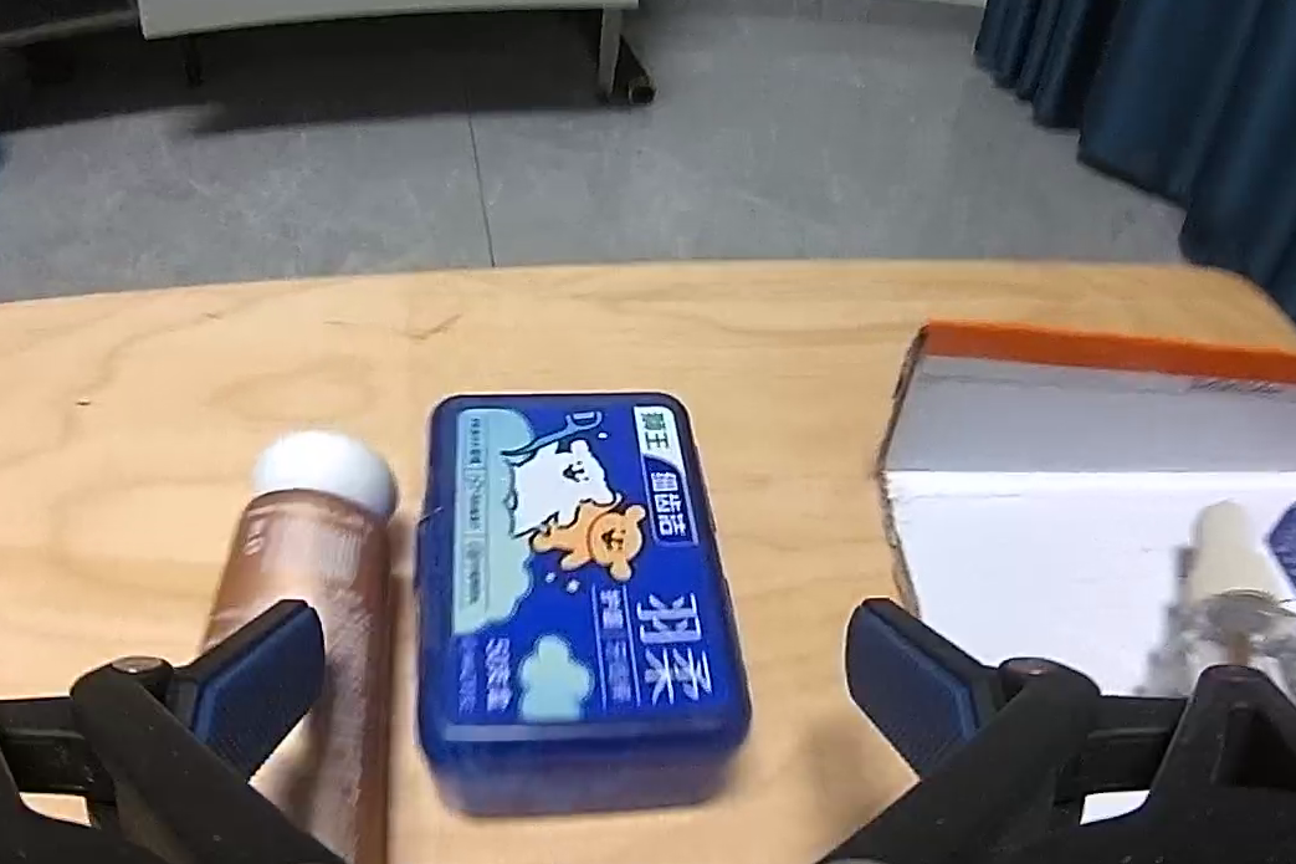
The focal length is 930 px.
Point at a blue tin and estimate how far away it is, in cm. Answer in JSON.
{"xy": [580, 597], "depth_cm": 14.0}
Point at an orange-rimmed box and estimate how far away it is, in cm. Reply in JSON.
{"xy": [1152, 367], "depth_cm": 18.1}
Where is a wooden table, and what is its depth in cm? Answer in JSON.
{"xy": [34, 448], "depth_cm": 20.9}
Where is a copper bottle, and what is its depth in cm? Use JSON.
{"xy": [352, 582], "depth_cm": 16.2}
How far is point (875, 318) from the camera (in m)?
0.265
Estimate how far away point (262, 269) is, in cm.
87.6
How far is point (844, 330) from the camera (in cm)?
26.0
